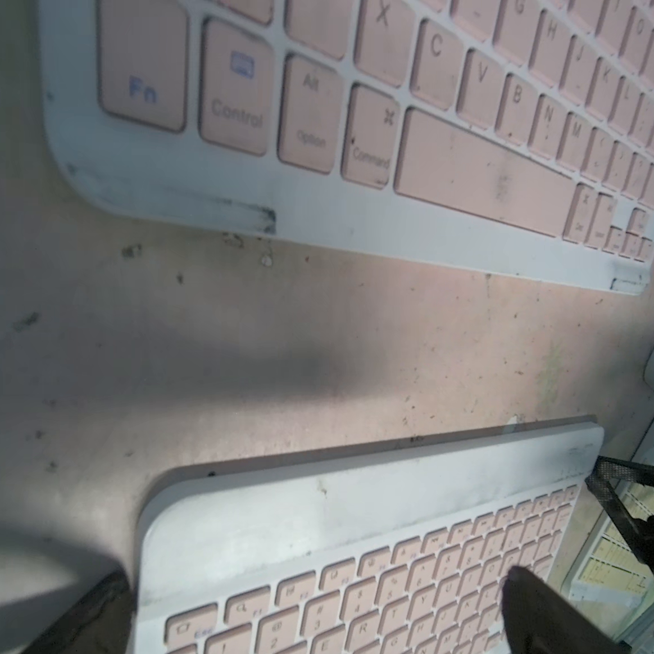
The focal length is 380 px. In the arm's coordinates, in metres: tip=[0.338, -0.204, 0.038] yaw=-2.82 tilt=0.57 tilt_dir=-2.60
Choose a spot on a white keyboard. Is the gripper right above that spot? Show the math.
White keyboard: pixel (466, 133)
Spot straight below the gripper: (279, 517)
Gap right in the picture ≈ 0.058 m
Gap up in the picture ≈ 0.099 m
Picture right, in the arm's axes = (cos(yaw), sin(yaw)) = (cos(-2.82), sin(-2.82)) = (-0.949, -0.316)
Picture up, in the arm's axes = (-sin(yaw), cos(yaw)) = (0.316, -0.949)
Move = gap right · picture right + gap up · picture up = 0.058 · (-0.949, -0.316) + 0.099 · (0.316, -0.949) = (-0.024, -0.112) m
Target = tip + move = (0.338, -0.204) + (-0.024, -0.112) = (0.314, -0.316) m
Length of the move = √((-0.024)² + (-0.112)²) = 0.115 m
Lined up (within 0.02 m)? 0.115 ≥ 0.02, so no
